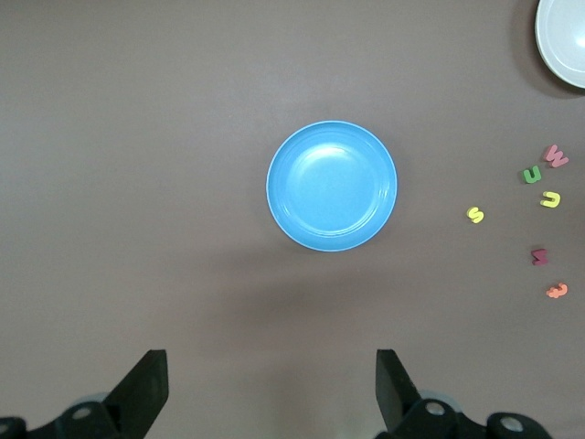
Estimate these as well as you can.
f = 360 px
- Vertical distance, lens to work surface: 560 millimeters
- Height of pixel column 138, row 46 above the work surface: 0 millimeters
